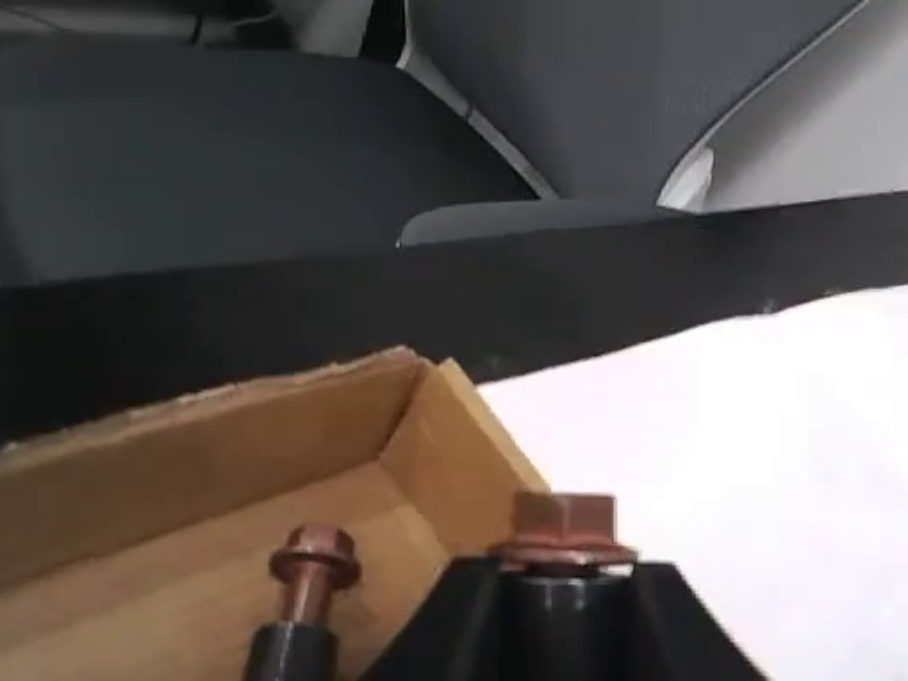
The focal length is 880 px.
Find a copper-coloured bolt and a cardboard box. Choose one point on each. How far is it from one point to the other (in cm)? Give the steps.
Copper-coloured bolt: at (314, 566), depth: about 20.1 cm
Cardboard box: at (132, 526), depth: about 19.9 cm
Difference across the image: about 4.1 cm
Depth difference = 20.1 - 19.9 = 0.2 cm
Straight-line distance = sqrt(difference across the image^2 + depth difference^2) = sqrt(4.1^2 + 0.2^2) = 4.1 cm
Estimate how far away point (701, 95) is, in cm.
64.7
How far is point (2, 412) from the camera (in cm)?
21.9
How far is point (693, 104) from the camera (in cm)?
65.2
